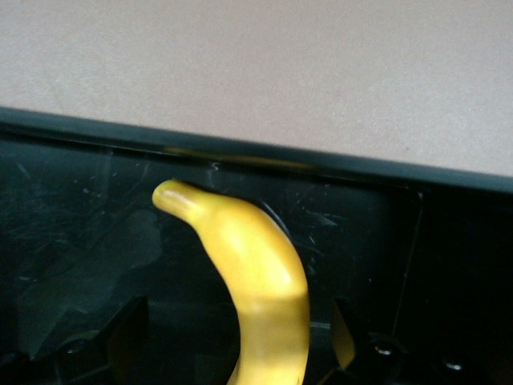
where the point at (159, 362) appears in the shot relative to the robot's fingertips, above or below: below
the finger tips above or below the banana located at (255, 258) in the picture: below
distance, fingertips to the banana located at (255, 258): 4.0 cm
